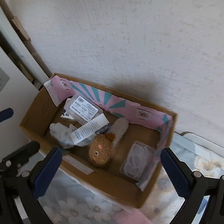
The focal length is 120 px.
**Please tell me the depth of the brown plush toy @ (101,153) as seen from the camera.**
Roughly 0.222 metres.

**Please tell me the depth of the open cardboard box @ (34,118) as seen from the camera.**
Roughly 0.251 metres.

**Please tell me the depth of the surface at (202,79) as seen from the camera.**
Roughly 0.097 metres.

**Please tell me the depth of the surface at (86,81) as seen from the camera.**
Roughly 0.225 metres.

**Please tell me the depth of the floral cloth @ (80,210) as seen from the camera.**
Roughly 0.197 metres.

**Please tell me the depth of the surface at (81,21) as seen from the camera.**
Roughly 0.114 metres.

